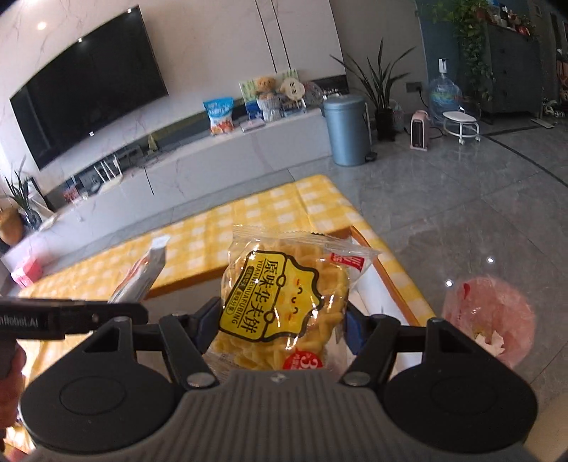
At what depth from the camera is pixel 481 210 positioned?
940 mm

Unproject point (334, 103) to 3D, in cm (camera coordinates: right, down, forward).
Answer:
(29.2, -73.6, 128.4)

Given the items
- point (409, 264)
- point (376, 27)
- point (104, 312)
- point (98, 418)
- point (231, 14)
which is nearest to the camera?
point (98, 418)

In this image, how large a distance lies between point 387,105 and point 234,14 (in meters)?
1.165

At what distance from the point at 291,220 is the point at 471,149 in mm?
1592

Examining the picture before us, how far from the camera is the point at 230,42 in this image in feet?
4.219

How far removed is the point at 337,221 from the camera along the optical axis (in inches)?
18.75

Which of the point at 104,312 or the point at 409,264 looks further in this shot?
the point at 409,264

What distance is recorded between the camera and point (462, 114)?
1.386 metres

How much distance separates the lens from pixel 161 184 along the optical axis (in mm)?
1504

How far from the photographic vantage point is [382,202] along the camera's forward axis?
115.9 centimetres

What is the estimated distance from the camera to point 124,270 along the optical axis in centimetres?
52.9

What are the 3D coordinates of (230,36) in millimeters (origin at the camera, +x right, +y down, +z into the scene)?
(-304, -1245, 1261)

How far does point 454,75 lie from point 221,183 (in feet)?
6.699

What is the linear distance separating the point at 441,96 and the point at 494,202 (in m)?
1.053

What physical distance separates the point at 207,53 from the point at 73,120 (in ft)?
3.226

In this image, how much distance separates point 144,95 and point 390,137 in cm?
161.7

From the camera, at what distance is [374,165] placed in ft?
4.698

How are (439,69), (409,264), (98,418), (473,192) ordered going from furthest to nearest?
(439,69)
(473,192)
(409,264)
(98,418)

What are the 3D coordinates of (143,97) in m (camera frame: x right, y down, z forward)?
(-0.832, -0.864, 1.294)

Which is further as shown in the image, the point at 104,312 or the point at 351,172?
the point at 351,172

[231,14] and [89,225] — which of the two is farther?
[89,225]

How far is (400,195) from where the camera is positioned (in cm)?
116.6
